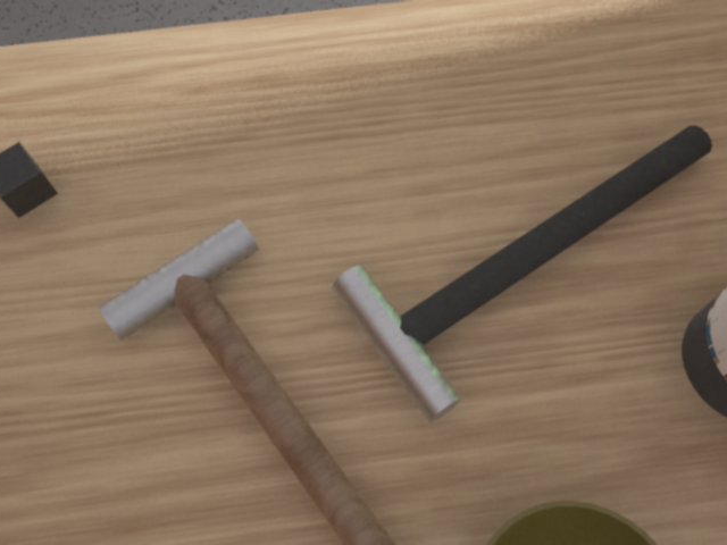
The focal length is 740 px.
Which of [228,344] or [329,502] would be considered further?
[228,344]

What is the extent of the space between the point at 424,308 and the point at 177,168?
0.714ft

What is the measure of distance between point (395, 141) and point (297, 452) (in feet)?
0.810

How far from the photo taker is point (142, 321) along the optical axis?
19.23 inches

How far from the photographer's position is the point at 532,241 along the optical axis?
0.498 m

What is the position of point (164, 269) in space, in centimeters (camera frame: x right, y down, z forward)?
(-13.3, -0.2, 49.3)

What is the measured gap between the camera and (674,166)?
0.524 m

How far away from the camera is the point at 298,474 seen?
44.5cm

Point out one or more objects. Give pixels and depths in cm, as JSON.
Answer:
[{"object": "hammer", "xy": [247, 371], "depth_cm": 46.4}, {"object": "cube", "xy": [17, 179], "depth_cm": 51.3}]

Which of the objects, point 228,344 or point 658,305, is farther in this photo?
point 658,305

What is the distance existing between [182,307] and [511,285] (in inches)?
8.67

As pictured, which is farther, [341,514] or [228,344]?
[228,344]

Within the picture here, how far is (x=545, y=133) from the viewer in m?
0.562

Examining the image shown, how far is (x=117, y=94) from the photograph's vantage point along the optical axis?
581 millimetres

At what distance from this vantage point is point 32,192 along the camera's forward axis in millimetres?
525

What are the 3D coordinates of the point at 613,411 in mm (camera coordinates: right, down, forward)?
(161, 90, 478)

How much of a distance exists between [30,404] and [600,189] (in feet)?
1.349

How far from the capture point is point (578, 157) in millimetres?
554
